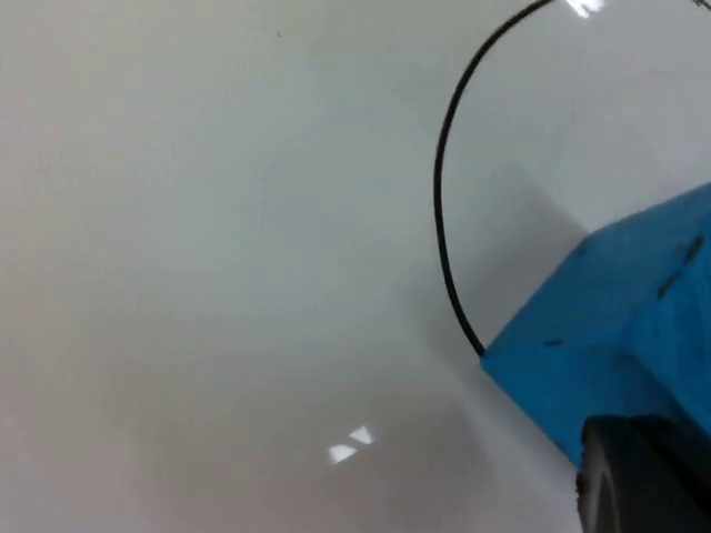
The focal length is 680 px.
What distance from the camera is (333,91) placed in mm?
170

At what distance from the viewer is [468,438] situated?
0.524 ft

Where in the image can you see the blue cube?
(622, 334)

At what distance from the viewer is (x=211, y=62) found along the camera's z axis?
163 millimetres

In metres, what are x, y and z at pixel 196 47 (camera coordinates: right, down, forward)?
(-0.039, -0.055, 0.163)

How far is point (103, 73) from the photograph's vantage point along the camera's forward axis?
0.155 m

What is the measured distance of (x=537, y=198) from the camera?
0.179m

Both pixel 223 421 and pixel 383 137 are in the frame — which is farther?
pixel 383 137

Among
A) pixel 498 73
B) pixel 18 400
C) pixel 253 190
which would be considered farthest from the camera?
pixel 498 73

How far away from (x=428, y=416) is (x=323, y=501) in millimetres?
30

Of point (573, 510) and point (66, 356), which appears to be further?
point (573, 510)

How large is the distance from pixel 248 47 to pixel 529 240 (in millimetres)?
85

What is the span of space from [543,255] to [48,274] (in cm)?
11.7

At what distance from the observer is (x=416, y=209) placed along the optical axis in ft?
0.555

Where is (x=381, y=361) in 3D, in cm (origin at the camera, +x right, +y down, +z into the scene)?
(0.5, 1.9, 15.8)

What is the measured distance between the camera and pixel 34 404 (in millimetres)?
137

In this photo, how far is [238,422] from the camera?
0.480ft

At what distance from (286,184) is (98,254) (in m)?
0.045
